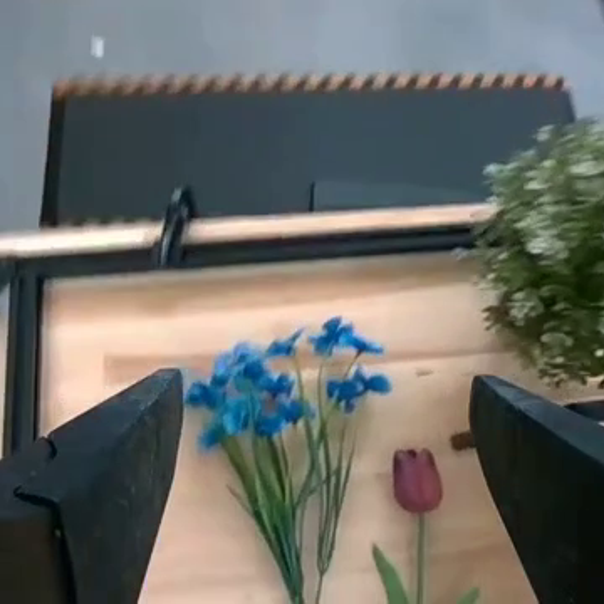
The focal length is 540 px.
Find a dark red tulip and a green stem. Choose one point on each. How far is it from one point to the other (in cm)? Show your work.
Dark red tulip: pixel (418, 480), depth: about 40.5 cm
Green stem: pixel (421, 519), depth: about 41.9 cm
Difference across the image: about 3.5 cm
Depth difference = 41.9 - 40.5 = 1.4 cm
Total distance = sqrt(difference across the image^2 + depth difference^2) = sqrt(3.5^2 + 1.4^2) = 3.8 cm
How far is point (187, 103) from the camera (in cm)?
140.1
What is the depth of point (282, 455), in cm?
42.5
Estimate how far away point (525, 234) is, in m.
0.327
